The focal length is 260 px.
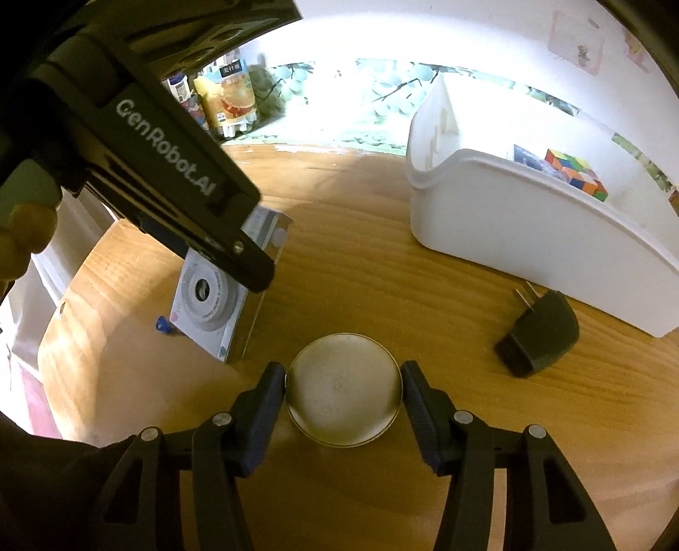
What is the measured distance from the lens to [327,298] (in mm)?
163

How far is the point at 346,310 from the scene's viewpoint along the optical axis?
0.16 m

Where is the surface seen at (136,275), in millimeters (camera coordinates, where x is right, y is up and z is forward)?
(-204, 23, 197)

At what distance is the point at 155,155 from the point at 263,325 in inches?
5.07

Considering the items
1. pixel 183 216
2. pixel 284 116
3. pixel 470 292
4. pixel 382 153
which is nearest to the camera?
pixel 183 216

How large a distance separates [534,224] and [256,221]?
0.15 m

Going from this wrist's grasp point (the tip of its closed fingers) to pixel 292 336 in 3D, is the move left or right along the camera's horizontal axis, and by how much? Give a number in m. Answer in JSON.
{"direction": "left", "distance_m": 0.031}

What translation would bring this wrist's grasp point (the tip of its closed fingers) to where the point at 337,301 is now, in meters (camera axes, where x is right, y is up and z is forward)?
(-0.005, 0.035, 0.032)

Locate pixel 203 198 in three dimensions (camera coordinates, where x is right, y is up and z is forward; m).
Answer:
(-0.033, 0.023, 0.052)

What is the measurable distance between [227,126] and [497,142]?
1.266 feet

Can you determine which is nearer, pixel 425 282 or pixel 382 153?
pixel 425 282

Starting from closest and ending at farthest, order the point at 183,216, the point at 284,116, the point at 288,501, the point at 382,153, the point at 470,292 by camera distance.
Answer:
the point at 183,216, the point at 288,501, the point at 470,292, the point at 382,153, the point at 284,116

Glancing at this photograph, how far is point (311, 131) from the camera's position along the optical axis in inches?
11.92

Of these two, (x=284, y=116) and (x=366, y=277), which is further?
(x=284, y=116)

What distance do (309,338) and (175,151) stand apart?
0.404 ft

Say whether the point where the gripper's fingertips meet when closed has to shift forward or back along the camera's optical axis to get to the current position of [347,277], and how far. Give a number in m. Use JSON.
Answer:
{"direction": "forward", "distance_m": 0.041}

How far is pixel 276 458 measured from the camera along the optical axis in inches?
4.56

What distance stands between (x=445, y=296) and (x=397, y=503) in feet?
0.41

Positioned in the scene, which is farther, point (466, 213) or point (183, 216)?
point (466, 213)

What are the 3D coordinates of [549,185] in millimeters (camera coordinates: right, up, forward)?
(98, 54, 87)

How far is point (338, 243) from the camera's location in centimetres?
18.7

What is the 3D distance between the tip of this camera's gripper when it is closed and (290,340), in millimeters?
40

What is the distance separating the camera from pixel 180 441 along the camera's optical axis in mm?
63

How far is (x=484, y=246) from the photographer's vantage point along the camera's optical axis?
0.476 feet

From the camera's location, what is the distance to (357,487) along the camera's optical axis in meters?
0.11

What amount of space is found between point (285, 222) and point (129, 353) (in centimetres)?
16.5

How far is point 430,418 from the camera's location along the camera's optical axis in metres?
0.07
